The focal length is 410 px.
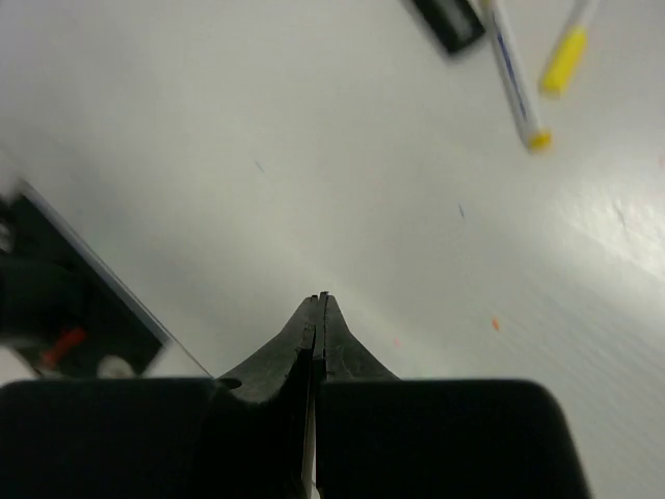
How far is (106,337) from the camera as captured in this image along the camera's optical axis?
29.1cm

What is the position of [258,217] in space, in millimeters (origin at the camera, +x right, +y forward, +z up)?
(-50, 269, 23)

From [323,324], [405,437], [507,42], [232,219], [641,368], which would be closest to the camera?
[405,437]

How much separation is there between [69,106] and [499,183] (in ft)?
1.085

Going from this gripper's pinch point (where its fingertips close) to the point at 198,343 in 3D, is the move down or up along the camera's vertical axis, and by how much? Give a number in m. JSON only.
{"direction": "down", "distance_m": 0.042}

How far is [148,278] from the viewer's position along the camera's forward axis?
11.47 inches

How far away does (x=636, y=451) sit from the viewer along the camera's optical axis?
0.652ft

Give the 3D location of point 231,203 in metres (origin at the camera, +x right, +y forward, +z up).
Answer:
(-0.070, 0.276, 0.033)

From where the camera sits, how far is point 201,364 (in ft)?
0.896

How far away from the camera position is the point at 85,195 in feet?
1.032

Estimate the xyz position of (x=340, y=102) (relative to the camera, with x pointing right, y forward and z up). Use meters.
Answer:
(0.003, 0.258, 0.095)

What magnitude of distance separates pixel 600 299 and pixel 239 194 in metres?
0.219

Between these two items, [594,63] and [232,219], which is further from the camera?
[232,219]

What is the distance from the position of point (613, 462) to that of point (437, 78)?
224 mm

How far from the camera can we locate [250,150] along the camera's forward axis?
0.274m

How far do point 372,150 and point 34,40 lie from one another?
0.315m

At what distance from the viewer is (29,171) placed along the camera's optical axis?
334 mm

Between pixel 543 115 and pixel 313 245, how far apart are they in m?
0.150

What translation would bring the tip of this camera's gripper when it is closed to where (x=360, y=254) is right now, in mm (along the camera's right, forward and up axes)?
(20, 98, 18)

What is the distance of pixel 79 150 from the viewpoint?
0.320 meters

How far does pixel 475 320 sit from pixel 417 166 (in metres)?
0.094

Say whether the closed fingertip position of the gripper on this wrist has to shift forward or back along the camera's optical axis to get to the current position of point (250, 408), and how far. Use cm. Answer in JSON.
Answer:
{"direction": "back", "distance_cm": 10.7}

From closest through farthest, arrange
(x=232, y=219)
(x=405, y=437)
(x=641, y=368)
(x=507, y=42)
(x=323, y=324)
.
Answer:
(x=405, y=437)
(x=323, y=324)
(x=641, y=368)
(x=507, y=42)
(x=232, y=219)

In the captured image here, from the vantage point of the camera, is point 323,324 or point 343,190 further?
point 343,190

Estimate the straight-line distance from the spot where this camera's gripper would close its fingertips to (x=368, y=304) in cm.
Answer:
9.8

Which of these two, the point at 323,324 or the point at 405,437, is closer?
the point at 405,437

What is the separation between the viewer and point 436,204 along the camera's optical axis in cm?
23.6
